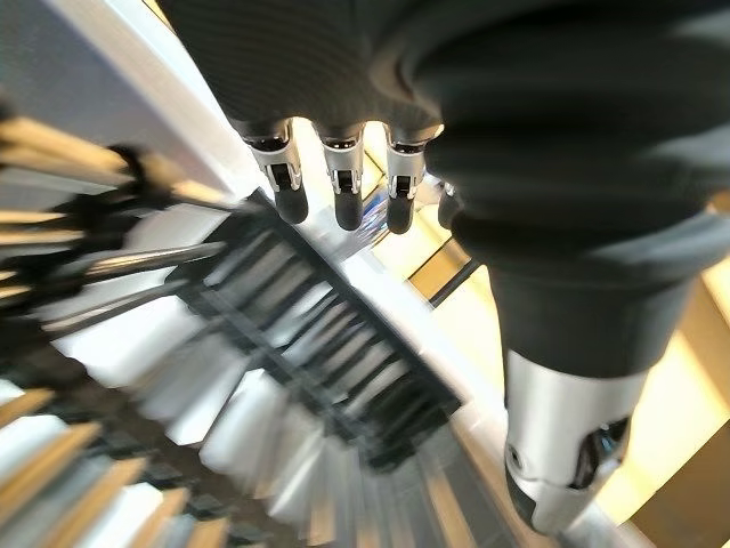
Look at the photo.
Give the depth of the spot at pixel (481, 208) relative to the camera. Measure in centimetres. 6.0 centimetres
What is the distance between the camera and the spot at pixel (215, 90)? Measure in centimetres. 8.1 centimetres
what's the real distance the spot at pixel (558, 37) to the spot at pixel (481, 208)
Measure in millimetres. 25 millimetres
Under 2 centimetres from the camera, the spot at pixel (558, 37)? nope
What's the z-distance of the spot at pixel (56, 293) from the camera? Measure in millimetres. 116 millimetres
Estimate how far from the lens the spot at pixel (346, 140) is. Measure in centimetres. 14.0 centimetres
